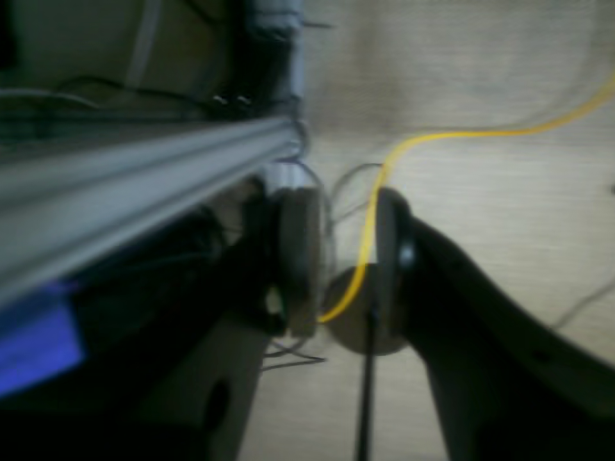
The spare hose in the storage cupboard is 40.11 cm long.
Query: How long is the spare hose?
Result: 40.11 cm
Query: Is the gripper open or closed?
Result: Open, with a gap between the fingers
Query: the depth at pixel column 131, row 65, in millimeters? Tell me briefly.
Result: Pixel column 131, row 65 has a depth from the camera of 697 mm.
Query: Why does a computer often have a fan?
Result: A fan moves air over hot parts to keep them from overheating.
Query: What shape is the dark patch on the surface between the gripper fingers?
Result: Roughly round
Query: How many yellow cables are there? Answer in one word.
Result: One
